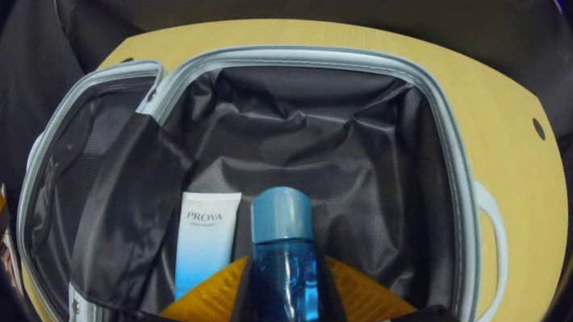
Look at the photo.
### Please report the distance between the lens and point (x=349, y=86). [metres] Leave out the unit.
0.212

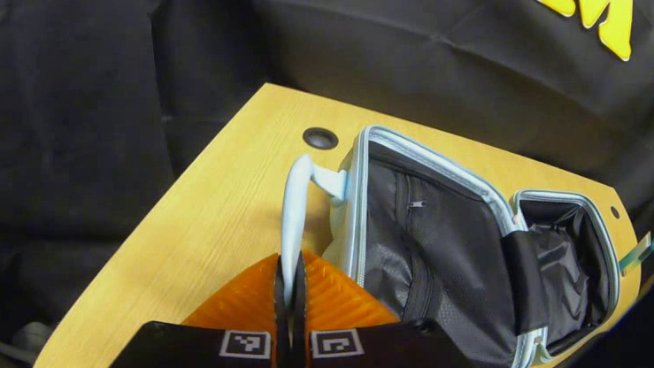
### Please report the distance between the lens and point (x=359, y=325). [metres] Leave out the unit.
0.086

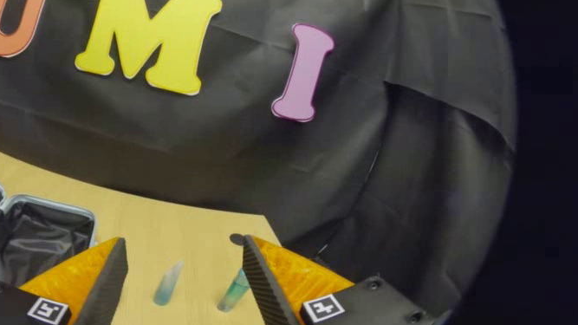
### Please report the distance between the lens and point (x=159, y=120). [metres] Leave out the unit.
0.665

